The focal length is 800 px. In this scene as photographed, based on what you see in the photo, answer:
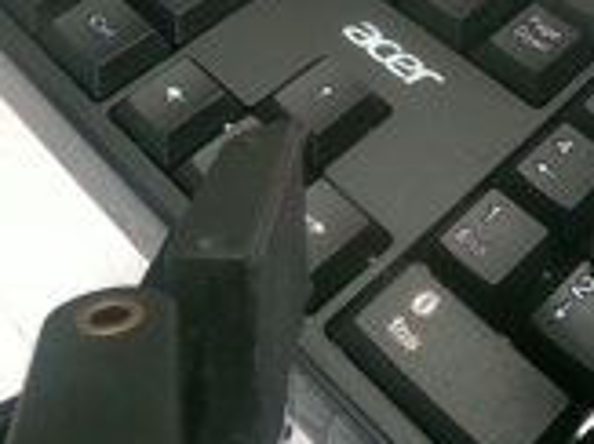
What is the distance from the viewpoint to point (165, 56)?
0.517 ft

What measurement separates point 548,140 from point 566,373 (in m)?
0.041

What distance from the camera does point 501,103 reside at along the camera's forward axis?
0.143 meters

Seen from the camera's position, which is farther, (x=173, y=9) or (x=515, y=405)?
(x=173, y=9)

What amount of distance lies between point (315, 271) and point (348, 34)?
0.173 ft

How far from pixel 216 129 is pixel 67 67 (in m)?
0.034

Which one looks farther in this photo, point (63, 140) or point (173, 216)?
point (63, 140)

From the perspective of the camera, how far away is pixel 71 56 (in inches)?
6.13

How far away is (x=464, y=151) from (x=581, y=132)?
21 mm

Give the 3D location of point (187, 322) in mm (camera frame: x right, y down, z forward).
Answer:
(-10, 9, 75)

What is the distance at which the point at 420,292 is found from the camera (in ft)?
0.404

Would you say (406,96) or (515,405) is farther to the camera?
(406,96)

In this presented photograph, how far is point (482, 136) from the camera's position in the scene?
14.0 cm

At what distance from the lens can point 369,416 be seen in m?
0.120

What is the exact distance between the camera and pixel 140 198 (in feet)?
0.471

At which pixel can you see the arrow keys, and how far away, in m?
(176, 100), 0.147 m

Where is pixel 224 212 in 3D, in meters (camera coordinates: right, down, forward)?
(-0.007, -0.001, 0.080)

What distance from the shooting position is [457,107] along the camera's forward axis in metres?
0.143
